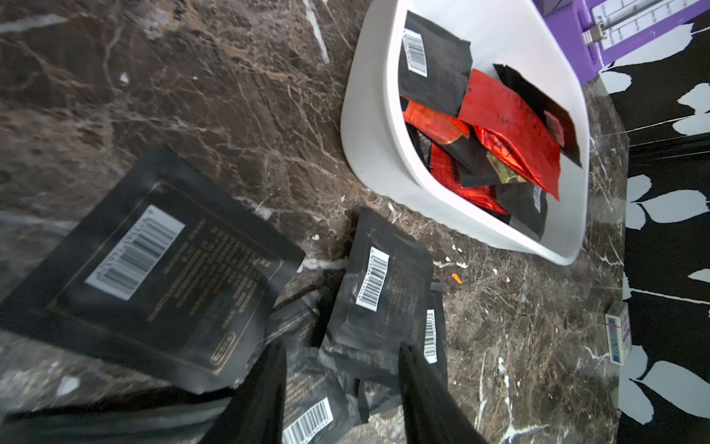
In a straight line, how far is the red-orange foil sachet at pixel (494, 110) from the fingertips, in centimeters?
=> About 18.4 cm.
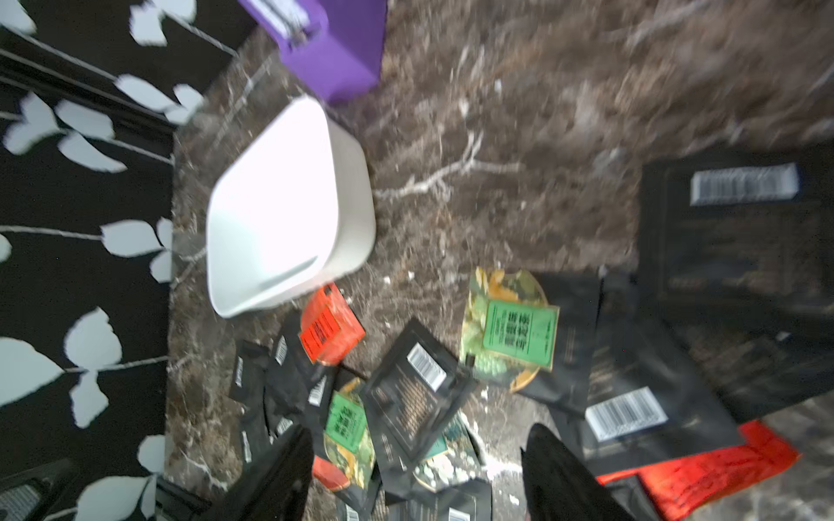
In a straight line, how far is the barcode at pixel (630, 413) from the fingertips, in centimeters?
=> About 14.3 cm.
